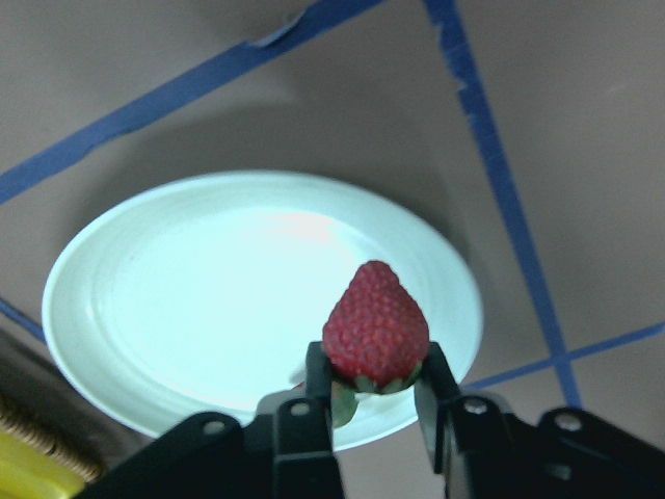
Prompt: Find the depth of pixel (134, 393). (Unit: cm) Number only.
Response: 25.7

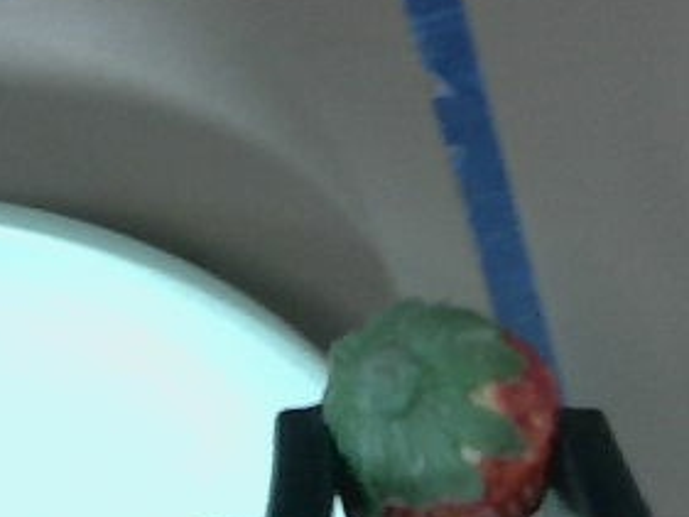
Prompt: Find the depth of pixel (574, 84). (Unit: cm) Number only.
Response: 19.8

